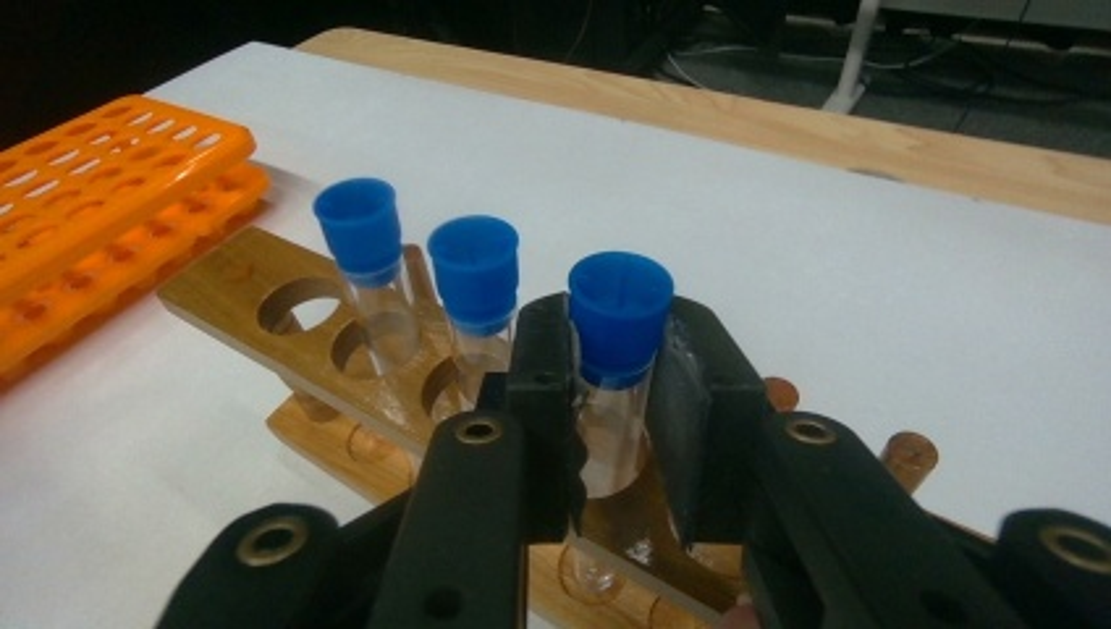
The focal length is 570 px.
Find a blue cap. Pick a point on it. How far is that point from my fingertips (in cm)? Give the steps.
Where the fingertips would meet: pixel (599, 347), depth ≈ 11.2 cm
Blue cap: pixel (622, 286), depth ≈ 7.7 cm
Forward = object depth − fingertip depth = 7.7 − 11.2 = -3.5 cm
Right of the fingertips ≈ 0.0 cm
Down from the fingertips ≈ -1.0 cm
Total distance = √(forward² + right² + down²) = √((-3.5)² + 0.0² + (-1.0)²) = 3.6 cm
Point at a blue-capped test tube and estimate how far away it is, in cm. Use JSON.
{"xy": [357, 203], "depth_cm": 11.7}
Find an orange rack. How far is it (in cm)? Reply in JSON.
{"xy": [132, 184], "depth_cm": 28.9}
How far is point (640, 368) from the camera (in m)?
0.084
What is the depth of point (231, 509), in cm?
20.8
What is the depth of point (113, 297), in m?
0.278
